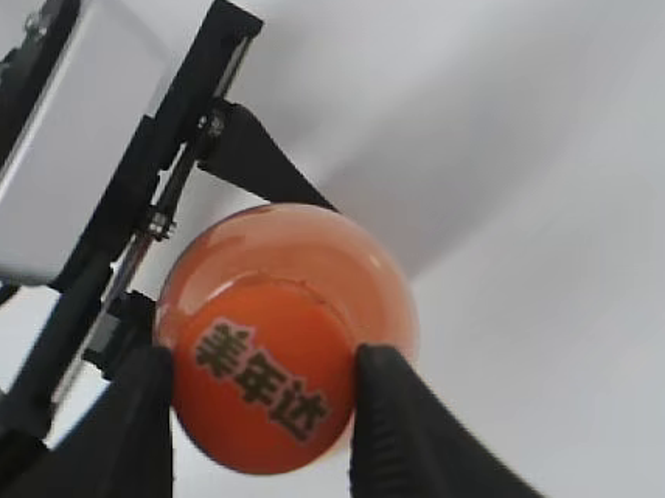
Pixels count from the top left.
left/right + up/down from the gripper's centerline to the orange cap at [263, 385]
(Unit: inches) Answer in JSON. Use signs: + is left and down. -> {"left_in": 0.0, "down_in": -0.3}
